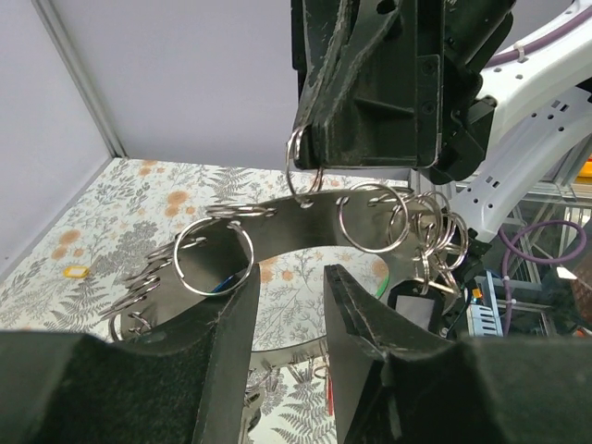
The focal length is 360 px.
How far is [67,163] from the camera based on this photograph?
79.5 cm

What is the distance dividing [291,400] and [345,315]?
1.416 feet

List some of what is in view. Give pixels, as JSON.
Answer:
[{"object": "keyring", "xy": [291, 176]}, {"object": "black tag", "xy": [413, 310]}]

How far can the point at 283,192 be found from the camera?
2.493 feet

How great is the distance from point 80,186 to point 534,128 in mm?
874

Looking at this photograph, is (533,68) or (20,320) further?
(20,320)

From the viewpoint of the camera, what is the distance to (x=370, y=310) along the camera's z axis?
94 millimetres

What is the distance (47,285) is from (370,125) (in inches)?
27.20

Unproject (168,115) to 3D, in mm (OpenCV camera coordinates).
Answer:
(-299, -258, 828)

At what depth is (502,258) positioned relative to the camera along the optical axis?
1.968 ft

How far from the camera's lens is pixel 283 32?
25.70 inches

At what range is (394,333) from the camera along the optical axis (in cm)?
7.8

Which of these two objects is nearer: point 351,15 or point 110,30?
point 351,15

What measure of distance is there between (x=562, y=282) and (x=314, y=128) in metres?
1.088

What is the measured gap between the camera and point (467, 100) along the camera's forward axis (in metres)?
0.264

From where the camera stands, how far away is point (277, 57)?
27.08 inches

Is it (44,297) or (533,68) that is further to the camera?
(44,297)

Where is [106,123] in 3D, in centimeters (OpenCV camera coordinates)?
(-46.4, -25.0, 86.4)
